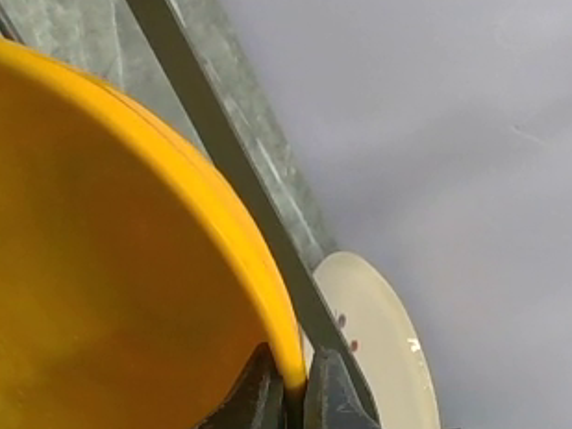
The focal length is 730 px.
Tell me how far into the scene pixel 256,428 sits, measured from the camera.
about 9.7 centimetres
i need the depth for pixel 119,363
about 17.6 centimetres
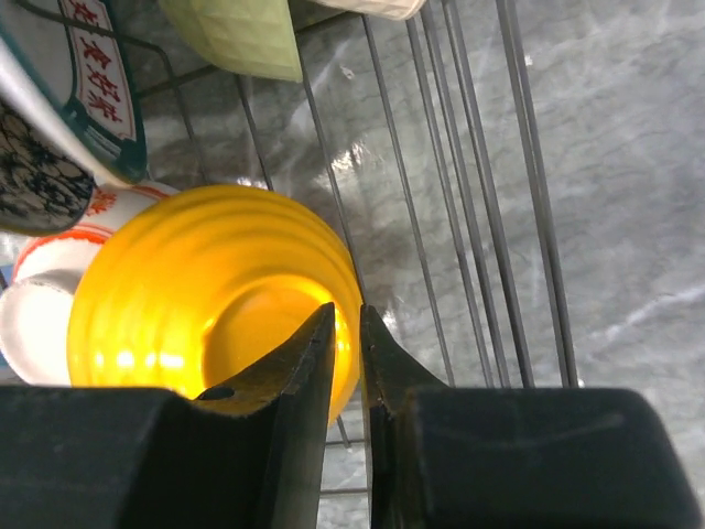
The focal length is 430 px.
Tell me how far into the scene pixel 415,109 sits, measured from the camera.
about 19.5 centimetres
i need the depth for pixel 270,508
about 6.7 centimetres
